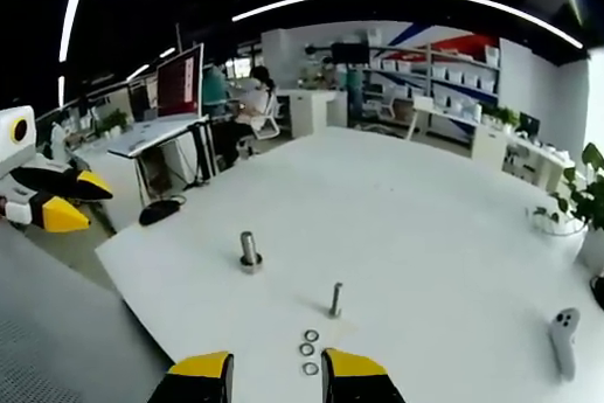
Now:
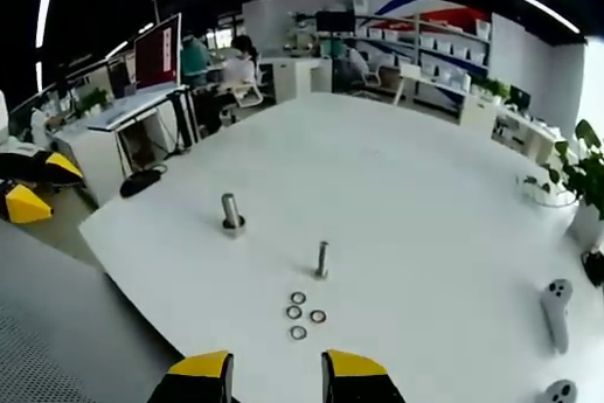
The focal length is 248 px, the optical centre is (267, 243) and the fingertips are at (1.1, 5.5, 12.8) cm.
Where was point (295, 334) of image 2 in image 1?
[307, 370]
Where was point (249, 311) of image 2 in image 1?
[263, 346]
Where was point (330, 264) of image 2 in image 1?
[343, 303]
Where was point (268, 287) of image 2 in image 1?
[282, 325]
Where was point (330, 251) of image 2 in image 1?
[343, 291]
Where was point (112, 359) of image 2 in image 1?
[126, 382]
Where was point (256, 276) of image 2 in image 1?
[271, 313]
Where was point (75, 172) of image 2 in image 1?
[106, 189]
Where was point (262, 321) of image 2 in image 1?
[275, 357]
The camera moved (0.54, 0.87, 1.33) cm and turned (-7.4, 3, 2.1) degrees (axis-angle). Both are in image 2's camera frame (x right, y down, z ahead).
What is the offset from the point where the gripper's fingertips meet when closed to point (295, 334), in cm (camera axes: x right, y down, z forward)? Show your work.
Match in image 1: (307, 370)
Lens distortion: too large to triangulate
Depth by eye ≈ 25.3 cm
Right of the camera ≈ 3.0 cm
Down from the camera ≈ 9.8 cm
From the fingertips = (right, down, depth) - fingertips = (3.0, 9.8, 25.3) - (1.1, 5.5, 12.8) = (1.9, 4.3, 12.5) cm
Would closing now pinch that exact spot? no
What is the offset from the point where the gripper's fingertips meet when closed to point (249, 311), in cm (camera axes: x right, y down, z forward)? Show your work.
Match in image 1: (263, 346)
Lens distortion: small
Without the rotation = (263, 346) rotated by (7.4, -3, -2.1) degrees = (253, 311)
Shift in x = 253 - 249 = 4 px, too small to triangulate
Depth by eye ≈ 28.0 cm
Right of the camera ≈ -2.1 cm
Down from the camera ≈ 7.9 cm
From the fingertips = (right, down, depth) - fingertips = (-2.1, 7.9, 28.0) - (1.1, 5.5, 12.8) = (-3.2, 2.4, 15.2) cm
Would closing now pinch that exact spot? no
